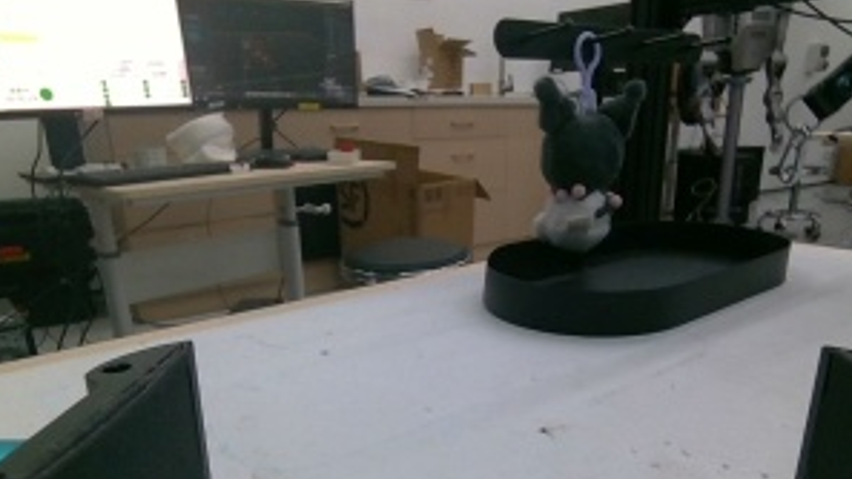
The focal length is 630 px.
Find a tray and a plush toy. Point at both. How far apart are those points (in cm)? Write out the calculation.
Tray: at (638, 268), depth ≈ 55.5 cm
Plush toy: at (583, 133), depth ≈ 47.5 cm
Offset across the image ≈ 11.6 cm
Depth offset = 55.5 - 47.5 = 8.0 cm
Distance = √(offset across the image² + depth offset²) = √(11.6² + 8.0²) = 14.1 cm
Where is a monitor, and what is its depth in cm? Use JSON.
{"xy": [271, 55], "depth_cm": 182.7}
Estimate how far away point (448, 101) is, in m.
2.837
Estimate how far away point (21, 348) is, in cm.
147.6
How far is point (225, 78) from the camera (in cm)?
176.0
